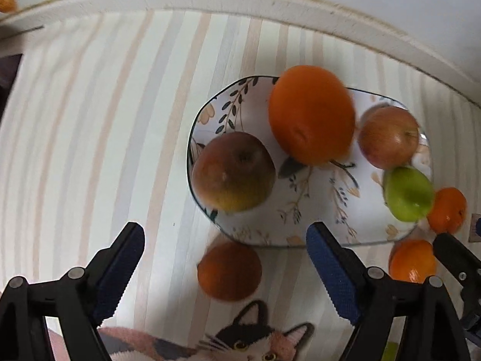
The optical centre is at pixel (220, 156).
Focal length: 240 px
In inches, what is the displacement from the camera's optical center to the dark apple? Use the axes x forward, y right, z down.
6.4, 0.3, 0.4
